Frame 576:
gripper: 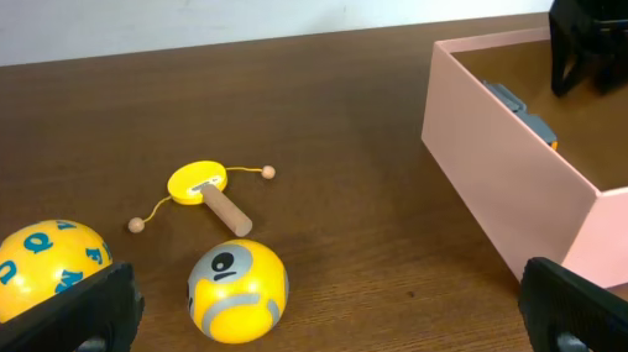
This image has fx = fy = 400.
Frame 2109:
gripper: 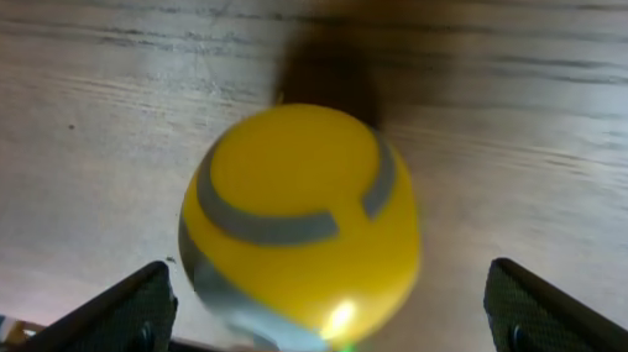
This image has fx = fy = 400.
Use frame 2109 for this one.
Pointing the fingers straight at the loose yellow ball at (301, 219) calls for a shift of 0.2in to the left and 1.0in up.
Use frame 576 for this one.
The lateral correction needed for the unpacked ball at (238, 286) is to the left.
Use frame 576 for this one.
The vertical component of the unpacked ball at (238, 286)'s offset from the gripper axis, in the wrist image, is 3.5in down.
